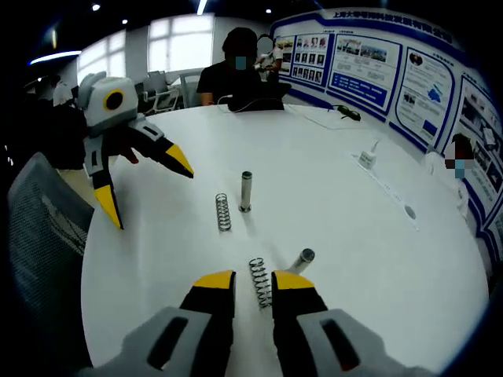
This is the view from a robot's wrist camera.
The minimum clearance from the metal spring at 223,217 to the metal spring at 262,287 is 5 cm.
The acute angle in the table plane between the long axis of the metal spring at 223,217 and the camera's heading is 17°.
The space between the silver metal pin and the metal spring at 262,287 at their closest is 7 cm.
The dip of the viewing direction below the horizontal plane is 42°.
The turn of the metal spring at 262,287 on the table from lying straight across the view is 78°.
